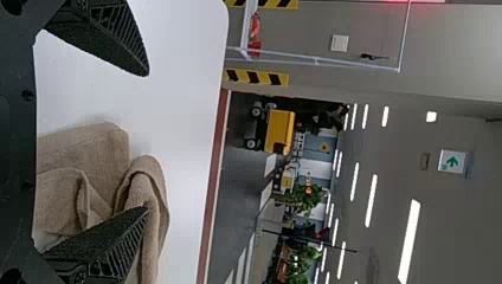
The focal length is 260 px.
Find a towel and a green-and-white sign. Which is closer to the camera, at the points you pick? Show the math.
Towel: pixel (73, 205), depth ~ 30.8 cm
Green-and-white sign: pixel (452, 159), depth ~ 267.1 cm
Compare the depths: 30.8 < 267.1
Answer: towel
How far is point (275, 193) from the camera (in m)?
8.950
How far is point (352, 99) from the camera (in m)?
2.495
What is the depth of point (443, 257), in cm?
282.9
